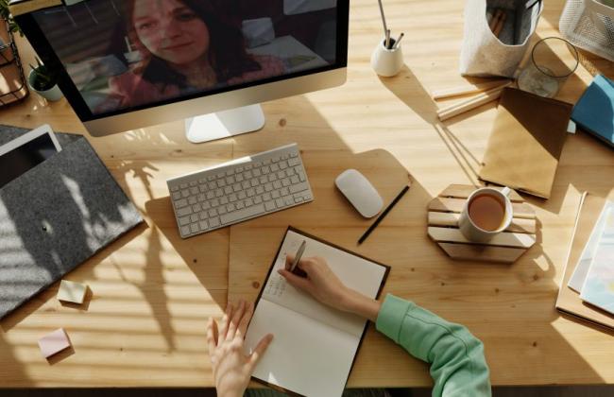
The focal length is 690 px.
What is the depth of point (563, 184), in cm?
142.2
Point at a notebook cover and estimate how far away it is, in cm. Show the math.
Pixel: (526, 142)
Edge pixels: (515, 188), (537, 95)
Size in pixels = sqrt((537 - 515)^2 + (188 - 95)^2) = 96 px
Actual size ≈ 19.9 cm
Distance = focal length * actual size / size in pixels = 690 * 19.9 / 96 = 143.0 cm
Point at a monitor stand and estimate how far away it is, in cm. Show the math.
Pixel: (224, 124)
Edge pixels: (185, 132), (264, 115)
Size in pixels = sqrt((264 - 185)^2 + (132 - 115)^2) = 81 px
Actual size ≈ 17.3 cm
Distance = focal length * actual size / size in pixels = 690 * 17.3 / 81 = 147.4 cm
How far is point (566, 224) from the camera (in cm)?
139.3
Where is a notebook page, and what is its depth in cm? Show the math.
Pixel: (339, 267)
Edge pixels: (271, 271), (376, 293)
Size in pixels = sqrt((376 - 271)^2 + (293 - 271)^2) = 107 px
Actual size ≈ 21.0 cm
Distance = focal length * actual size / size in pixels = 690 * 21.0 / 107 = 135.4 cm
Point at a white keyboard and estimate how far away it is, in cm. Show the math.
Pixel: (240, 191)
Edge pixels: (174, 208), (304, 170)
Size in pixels = sqrt((304 - 174)^2 + (208 - 170)^2) = 135 px
Actual size ≈ 27.9 cm
Distance = focal length * actual size / size in pixels = 690 * 27.9 / 135 = 142.6 cm
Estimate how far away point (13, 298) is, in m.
1.340
